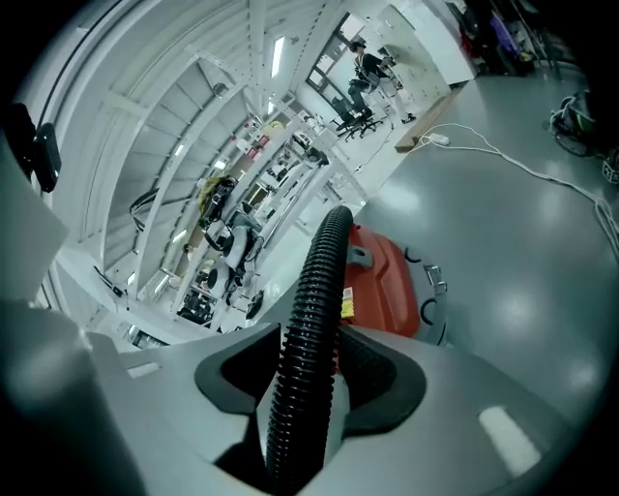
Query: When you look at this photo, can you tell me which of the two, the spot at <231, 124> or the spot at <365, 362>, is positioned farther away from the camera that took it?
Result: the spot at <231, 124>
Query: When you look at this photo, can you tell me which of the two, the spot at <306, 295> or the spot at <427, 289>, is positioned farther away from the camera that took it?
Result: the spot at <427, 289>
Query: When you look at this photo, can you tell me which of the two, the spot at <271, 288> or the spot at <352, 185>, is positioned farther away from the camera that took it?
Result: the spot at <271, 288>
Query: Based on this photo, what's the distance between the spot at <231, 124> and the spot at <306, 295>?
Result: 147.9 centimeters
Query: What's the depth of the spot at <407, 270> in this frame?
Result: 22.3 centimeters
Query: how far the spot at <271, 288> from the spot at <352, 185>
Result: 140.1 centimeters
